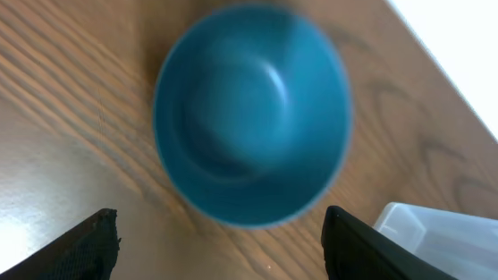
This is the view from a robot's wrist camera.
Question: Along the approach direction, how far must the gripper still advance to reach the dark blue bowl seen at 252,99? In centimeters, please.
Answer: 19.4 centimeters

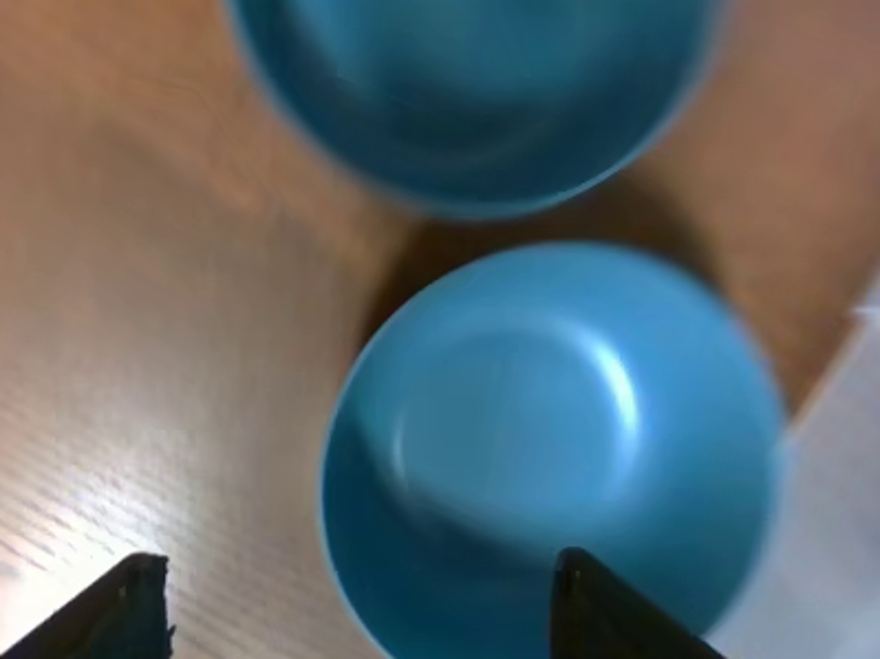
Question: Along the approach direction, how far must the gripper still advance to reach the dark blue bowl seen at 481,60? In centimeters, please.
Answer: 24.3 centimeters

